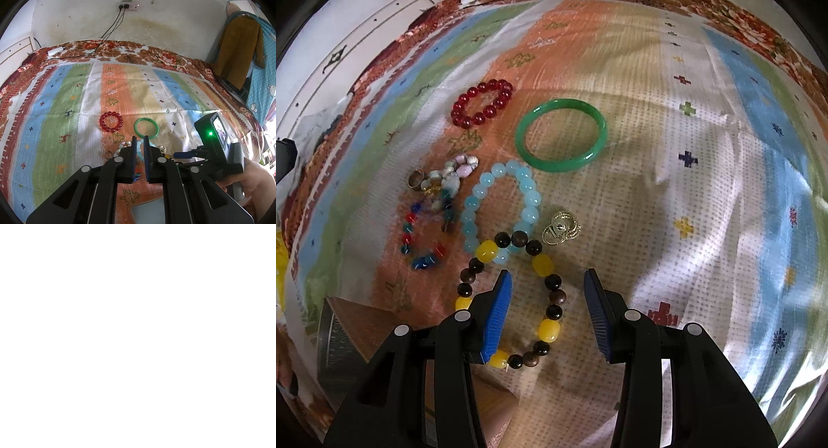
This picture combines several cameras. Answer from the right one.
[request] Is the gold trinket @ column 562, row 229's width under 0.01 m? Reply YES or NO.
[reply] NO
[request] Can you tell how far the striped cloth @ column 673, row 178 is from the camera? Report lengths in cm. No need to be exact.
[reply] 13 cm
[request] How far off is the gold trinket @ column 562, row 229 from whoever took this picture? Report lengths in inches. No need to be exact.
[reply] 5 in
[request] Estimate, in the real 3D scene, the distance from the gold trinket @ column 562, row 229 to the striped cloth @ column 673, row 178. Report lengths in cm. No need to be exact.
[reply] 9 cm
